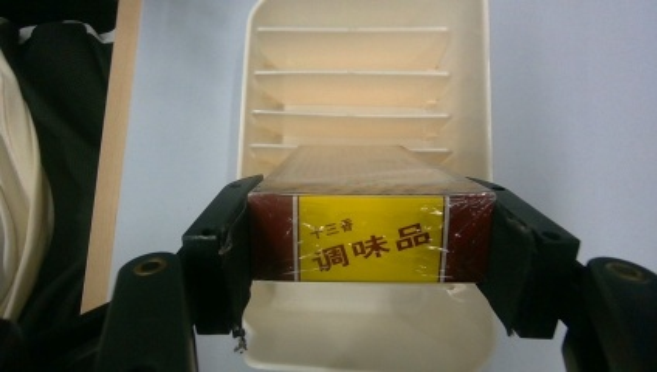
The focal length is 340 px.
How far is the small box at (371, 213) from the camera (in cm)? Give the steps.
Real size ≈ 5.7 cm
Edge pixels: (251, 213), (490, 213)
Size in the image = 490 − 251 = 239 px
Depth = focal length × real size ÷ size in the image = 340 × 5.7 ÷ 239 = 8.1 cm
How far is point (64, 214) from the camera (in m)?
0.31
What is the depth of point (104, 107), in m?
0.31
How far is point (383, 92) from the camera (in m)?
0.22
